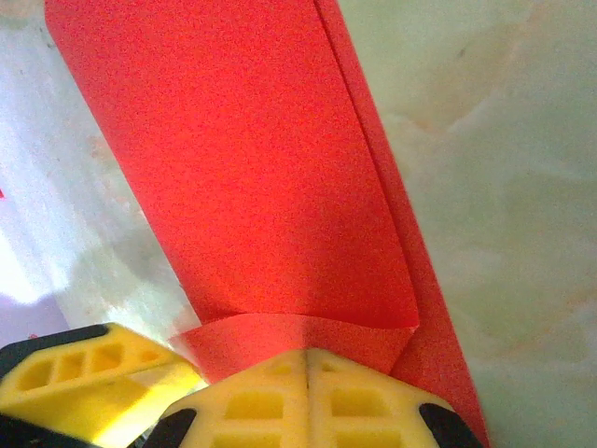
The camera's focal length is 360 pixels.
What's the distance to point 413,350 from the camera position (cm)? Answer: 6.8 centimeters
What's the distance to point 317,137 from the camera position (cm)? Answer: 6.5 centimeters
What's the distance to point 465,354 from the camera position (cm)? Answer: 6.0 centimeters
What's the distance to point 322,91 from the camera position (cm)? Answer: 6.1 centimeters
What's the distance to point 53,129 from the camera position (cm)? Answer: 19.0 centimeters
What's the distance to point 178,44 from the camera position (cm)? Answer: 8.3 centimeters
